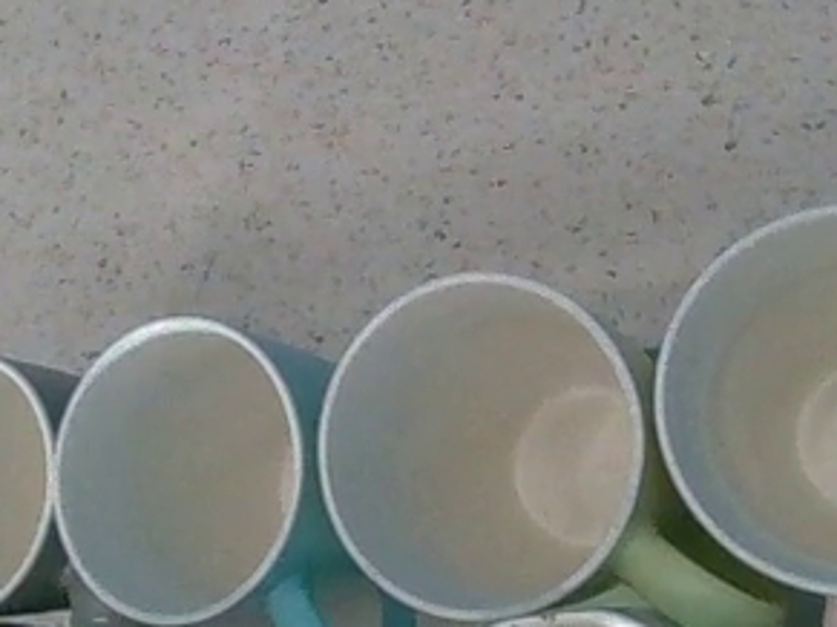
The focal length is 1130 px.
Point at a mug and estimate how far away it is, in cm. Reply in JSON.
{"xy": [188, 504], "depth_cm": 33.3}
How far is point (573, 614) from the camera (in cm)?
24.2
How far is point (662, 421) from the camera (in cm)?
24.6
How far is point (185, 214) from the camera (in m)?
0.452
